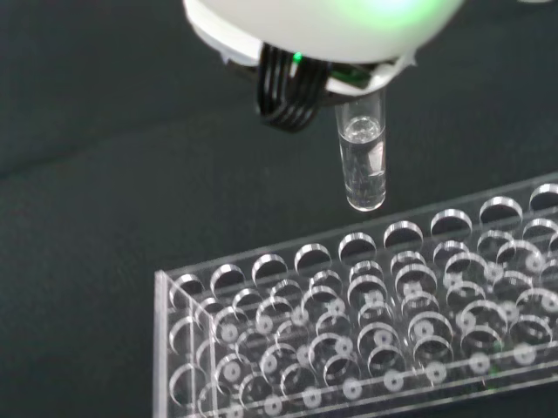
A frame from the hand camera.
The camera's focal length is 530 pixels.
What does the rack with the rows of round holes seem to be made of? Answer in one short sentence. It seems to be made of clear plastic, such as acrylic.
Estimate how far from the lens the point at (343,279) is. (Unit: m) The point at (343,279) has a depth from the camera of 0.345 metres.
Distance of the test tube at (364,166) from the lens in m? The test tube at (364,166) sits 0.313 metres from the camera.
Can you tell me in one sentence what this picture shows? A white robotic device is above a clear test tube containing liquid, next to a transparent rack with rows of round holes on a dark surface.
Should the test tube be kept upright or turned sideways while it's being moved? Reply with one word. Upright
